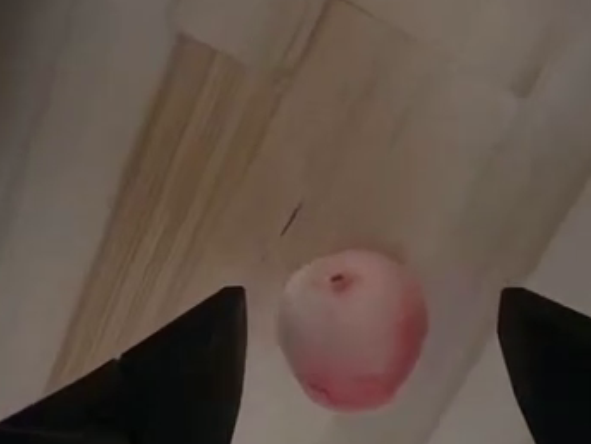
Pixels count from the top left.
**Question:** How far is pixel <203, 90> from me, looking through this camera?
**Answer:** Looks like 4.5 in.

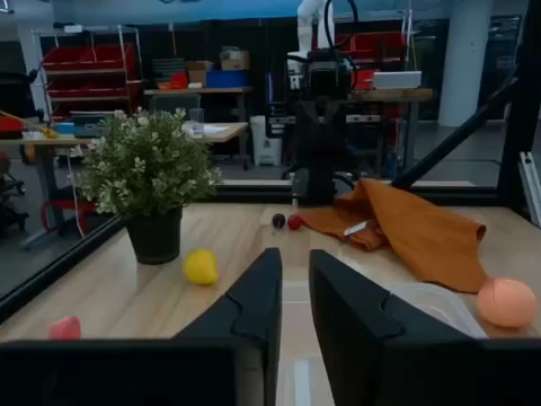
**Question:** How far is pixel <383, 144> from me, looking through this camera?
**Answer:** Looks like 146.3 in.

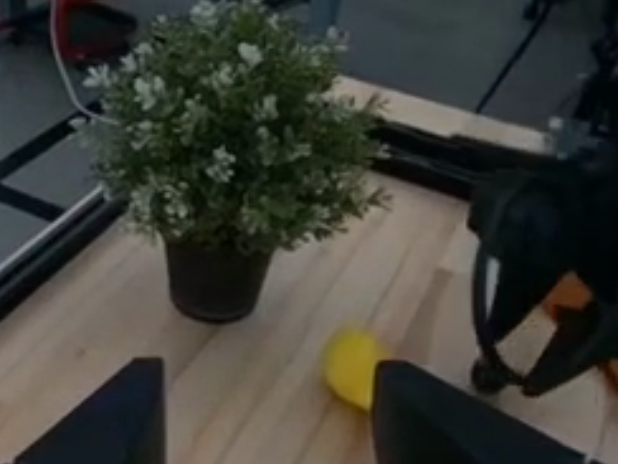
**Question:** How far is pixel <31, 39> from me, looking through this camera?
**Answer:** Looks like 121.2 in.

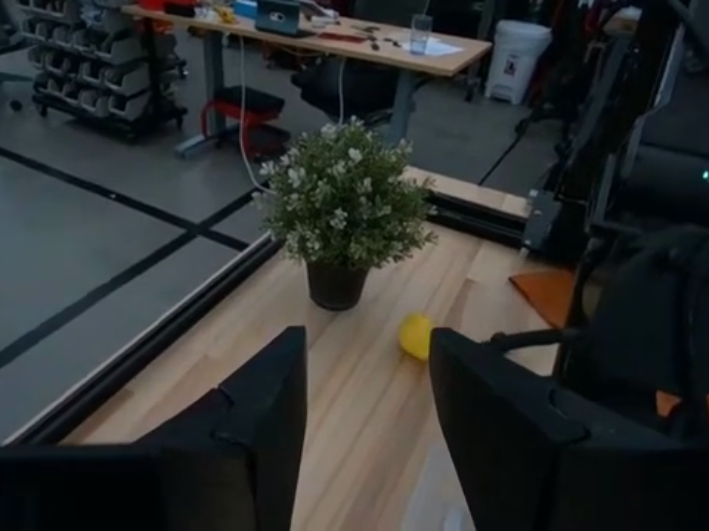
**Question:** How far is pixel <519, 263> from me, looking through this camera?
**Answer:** Looks like 28.4 in.

